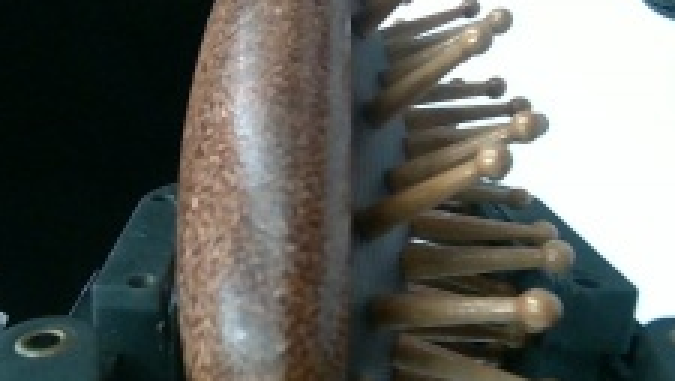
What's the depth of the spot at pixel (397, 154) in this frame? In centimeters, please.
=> 8.6
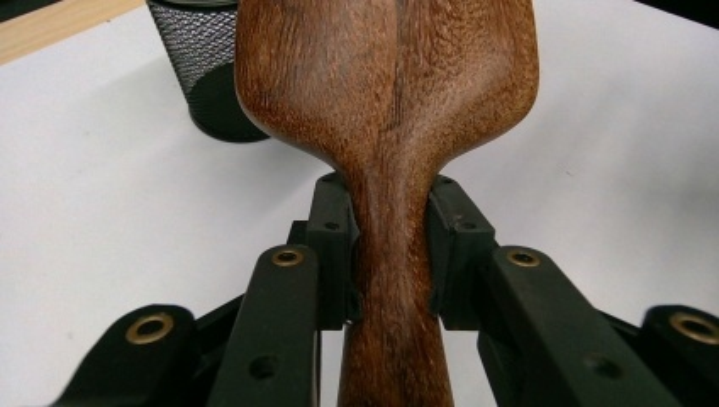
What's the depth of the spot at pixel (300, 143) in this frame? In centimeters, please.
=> 9.1
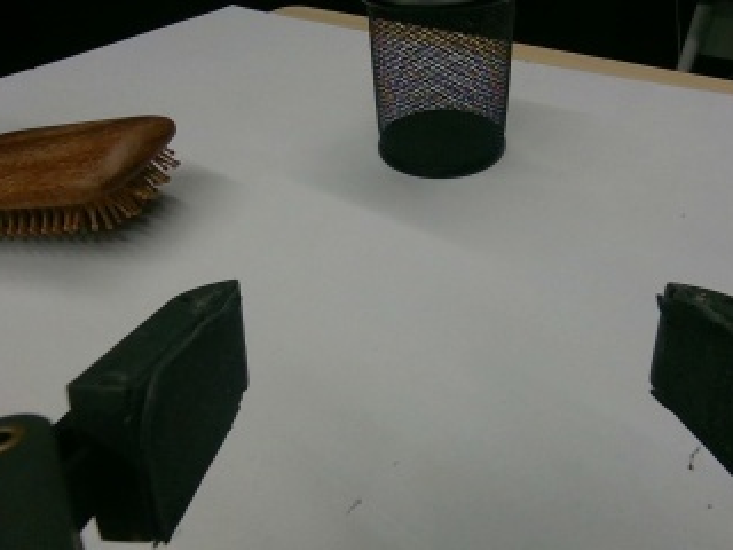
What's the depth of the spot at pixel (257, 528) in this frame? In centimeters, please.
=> 16.2
